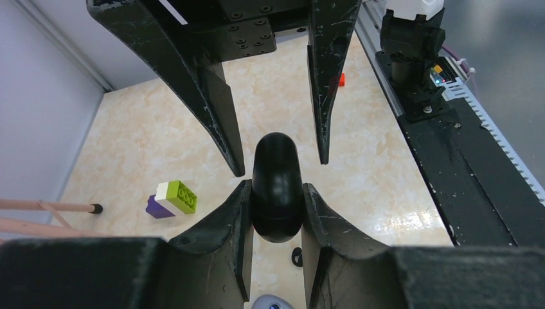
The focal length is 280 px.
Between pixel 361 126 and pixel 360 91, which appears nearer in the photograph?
pixel 361 126

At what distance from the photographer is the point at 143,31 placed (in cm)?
10.8

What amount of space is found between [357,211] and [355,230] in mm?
350

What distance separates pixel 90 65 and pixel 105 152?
30.6 centimetres

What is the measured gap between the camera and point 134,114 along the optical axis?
69.9 centimetres

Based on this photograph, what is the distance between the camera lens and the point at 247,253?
0.103 metres

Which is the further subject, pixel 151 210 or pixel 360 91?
pixel 360 91

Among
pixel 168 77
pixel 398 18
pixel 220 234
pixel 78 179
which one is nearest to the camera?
pixel 220 234

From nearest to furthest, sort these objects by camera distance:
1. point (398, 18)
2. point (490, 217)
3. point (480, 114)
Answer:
1. point (490, 217)
2. point (398, 18)
3. point (480, 114)

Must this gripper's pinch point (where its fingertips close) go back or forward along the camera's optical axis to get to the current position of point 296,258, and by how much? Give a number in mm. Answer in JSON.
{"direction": "forward", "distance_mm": 247}

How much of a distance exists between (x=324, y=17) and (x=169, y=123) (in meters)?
0.595

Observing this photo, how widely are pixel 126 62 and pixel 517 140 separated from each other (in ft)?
2.972

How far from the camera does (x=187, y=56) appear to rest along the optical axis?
12.9 centimetres

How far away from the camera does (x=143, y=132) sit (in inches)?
25.63

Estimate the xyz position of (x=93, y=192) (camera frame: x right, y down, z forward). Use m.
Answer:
(-0.388, 0.080, 0.582)

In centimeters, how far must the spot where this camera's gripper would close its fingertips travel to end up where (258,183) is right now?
2.6

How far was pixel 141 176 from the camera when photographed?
572 mm

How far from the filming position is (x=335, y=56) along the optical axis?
0.127 m

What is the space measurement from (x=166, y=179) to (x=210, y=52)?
437 mm

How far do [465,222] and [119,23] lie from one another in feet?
1.413

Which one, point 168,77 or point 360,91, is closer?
point 168,77

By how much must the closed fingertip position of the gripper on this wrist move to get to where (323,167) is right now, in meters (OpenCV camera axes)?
(0.079, 0.003, 0.322)

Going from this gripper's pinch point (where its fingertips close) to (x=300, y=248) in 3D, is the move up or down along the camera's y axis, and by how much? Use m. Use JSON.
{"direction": "down", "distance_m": 0.117}

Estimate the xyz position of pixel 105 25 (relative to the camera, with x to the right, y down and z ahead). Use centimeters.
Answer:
(-6.4, -4.8, 10.3)

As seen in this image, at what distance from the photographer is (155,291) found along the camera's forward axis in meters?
0.036

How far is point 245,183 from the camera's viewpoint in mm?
141

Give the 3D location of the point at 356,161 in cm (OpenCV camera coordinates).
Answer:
(13.2, 1.1, 46.3)
